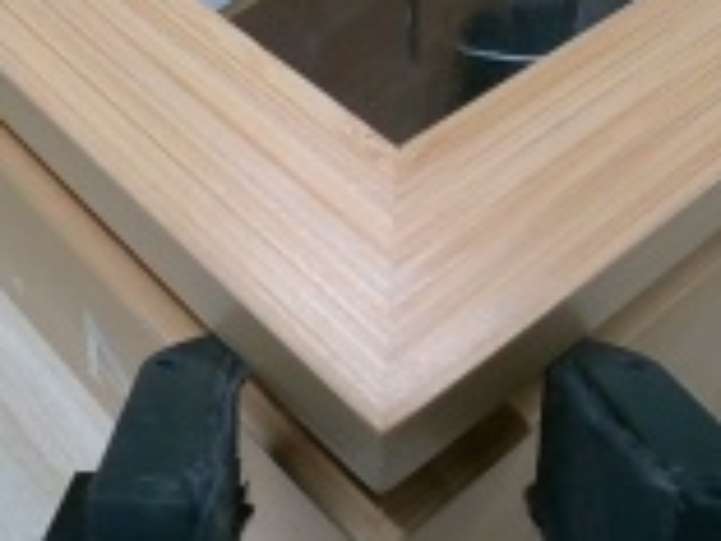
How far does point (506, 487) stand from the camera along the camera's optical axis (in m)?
0.10

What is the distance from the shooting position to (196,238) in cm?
9.2

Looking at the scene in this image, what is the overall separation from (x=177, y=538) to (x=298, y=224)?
3.4 cm

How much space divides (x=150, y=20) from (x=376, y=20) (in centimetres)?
6.9

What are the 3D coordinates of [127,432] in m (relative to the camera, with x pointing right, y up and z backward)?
(-0.019, -0.013, -0.079)

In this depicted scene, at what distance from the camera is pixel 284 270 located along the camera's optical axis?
90mm

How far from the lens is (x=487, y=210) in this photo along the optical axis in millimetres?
94

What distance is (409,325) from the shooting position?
0.09 m

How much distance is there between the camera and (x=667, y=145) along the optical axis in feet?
0.33

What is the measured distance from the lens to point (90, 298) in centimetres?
13.6

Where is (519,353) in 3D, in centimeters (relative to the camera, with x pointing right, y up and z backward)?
(1.4, -0.7, -8.9)

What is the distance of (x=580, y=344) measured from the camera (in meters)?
0.10

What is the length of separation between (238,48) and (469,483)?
2.07 inches

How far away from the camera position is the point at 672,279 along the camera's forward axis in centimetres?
11.1

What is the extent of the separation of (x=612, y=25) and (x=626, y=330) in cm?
3.4

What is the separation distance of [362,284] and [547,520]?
28mm

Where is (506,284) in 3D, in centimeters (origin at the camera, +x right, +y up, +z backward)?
(1.3, -0.1, -8.9)
